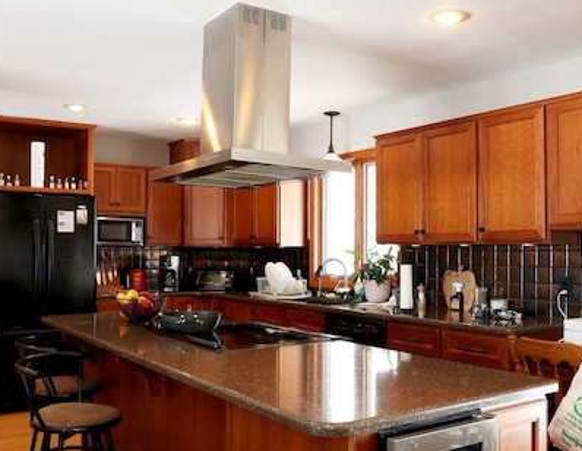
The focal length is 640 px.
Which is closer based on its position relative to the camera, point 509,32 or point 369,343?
point 509,32

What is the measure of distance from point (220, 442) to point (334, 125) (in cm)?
375

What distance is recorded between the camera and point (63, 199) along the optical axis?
535 centimetres

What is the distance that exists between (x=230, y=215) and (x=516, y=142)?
3.36 metres

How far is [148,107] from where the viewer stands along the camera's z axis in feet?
17.0

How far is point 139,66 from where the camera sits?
4.05 metres

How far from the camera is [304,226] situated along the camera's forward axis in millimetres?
5930

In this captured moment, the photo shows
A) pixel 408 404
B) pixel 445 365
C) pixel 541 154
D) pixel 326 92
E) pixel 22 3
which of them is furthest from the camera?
pixel 326 92

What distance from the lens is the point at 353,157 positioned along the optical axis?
538 cm

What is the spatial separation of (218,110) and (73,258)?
8.95ft

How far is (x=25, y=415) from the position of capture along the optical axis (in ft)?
16.4

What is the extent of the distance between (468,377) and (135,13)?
229cm

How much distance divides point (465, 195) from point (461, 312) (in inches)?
30.1

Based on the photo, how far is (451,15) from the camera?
3.16 m

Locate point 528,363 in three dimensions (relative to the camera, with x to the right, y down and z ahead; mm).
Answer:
(1231, 717, 3312)

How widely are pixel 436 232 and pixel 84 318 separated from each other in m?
2.29

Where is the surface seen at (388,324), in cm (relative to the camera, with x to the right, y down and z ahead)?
(62, 63, 410)

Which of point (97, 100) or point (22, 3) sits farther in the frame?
point (97, 100)

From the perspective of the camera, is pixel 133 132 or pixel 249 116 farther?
pixel 133 132

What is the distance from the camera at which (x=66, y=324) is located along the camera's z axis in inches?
136

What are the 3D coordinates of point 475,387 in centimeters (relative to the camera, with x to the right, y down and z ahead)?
(57, 50, 196)

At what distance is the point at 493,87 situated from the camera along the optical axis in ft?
14.1

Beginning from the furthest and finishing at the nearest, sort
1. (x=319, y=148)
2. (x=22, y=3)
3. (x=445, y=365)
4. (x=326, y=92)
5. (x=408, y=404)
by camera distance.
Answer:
1. (x=319, y=148)
2. (x=326, y=92)
3. (x=22, y=3)
4. (x=445, y=365)
5. (x=408, y=404)
